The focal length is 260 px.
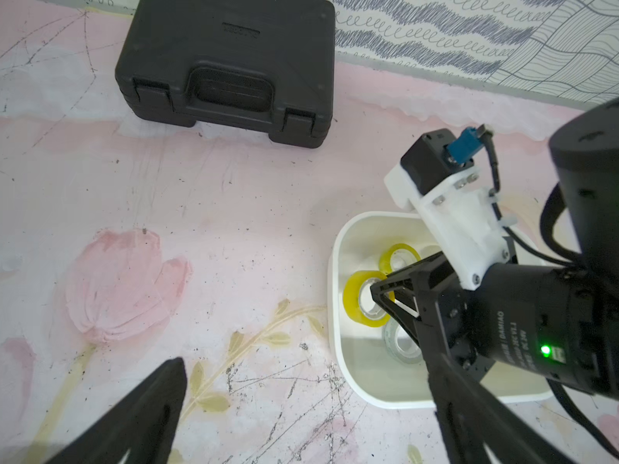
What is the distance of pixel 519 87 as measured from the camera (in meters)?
0.49

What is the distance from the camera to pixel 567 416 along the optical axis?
314mm

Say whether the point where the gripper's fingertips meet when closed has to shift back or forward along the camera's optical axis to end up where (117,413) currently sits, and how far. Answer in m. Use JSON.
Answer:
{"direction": "back", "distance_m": 0.027}

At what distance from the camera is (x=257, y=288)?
286 millimetres

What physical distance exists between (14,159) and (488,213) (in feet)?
1.48

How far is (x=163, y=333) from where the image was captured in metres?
0.26

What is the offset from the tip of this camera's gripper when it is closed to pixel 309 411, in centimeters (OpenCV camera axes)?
(0.0, 11.8, 16.7)

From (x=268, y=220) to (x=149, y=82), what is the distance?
0.18 meters

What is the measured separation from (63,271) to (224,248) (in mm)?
152

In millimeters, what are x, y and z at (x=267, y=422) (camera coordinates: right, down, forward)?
(-40, 170, 253)

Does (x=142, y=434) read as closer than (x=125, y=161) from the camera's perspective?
Yes

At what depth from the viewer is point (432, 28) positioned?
1.285ft

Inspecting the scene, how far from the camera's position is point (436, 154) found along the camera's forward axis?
0.17 metres

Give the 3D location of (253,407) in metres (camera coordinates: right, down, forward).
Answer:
(-0.054, 0.158, 0.255)

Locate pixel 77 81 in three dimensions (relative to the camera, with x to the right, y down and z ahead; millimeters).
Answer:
(-283, -173, 311)

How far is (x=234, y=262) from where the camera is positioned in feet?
0.95

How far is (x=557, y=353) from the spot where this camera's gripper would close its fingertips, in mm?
132

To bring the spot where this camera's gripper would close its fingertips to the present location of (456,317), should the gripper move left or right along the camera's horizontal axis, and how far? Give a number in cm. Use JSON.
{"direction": "right", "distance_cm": 9.6}

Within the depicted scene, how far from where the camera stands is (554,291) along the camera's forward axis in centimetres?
14.0

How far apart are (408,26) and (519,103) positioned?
0.800 ft

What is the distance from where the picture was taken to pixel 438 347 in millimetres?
172

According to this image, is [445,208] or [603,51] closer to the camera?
[445,208]

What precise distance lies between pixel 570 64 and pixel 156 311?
2.365ft

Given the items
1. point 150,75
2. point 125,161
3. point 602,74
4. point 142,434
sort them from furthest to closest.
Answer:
point 602,74 > point 125,161 > point 150,75 > point 142,434

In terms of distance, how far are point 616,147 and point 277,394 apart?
0.28 metres

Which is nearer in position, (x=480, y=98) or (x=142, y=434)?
(x=142, y=434)

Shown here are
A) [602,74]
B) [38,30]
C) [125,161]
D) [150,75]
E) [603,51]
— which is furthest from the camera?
[602,74]
